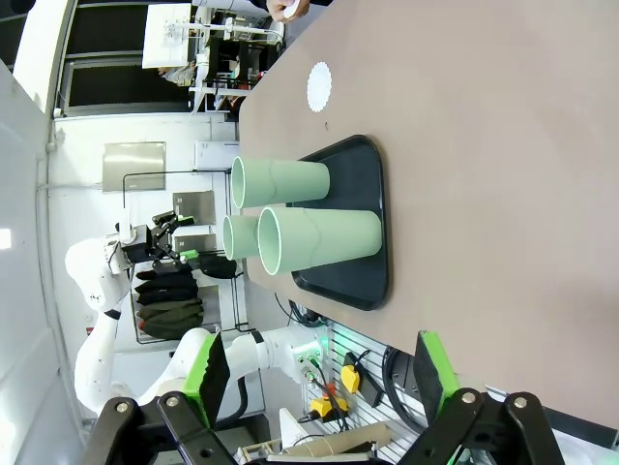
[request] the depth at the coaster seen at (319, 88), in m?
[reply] The camera is 0.613 m from the coaster seen at (319, 88).
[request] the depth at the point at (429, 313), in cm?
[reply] I'd say 41.3 cm.
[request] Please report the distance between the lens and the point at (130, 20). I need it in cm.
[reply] 355.2 cm or so.
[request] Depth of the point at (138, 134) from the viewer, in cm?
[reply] Its depth is about 371.6 cm.
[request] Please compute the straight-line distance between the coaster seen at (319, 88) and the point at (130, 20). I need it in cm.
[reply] Approximately 465.6 cm.
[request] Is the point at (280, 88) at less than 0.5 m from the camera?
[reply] no
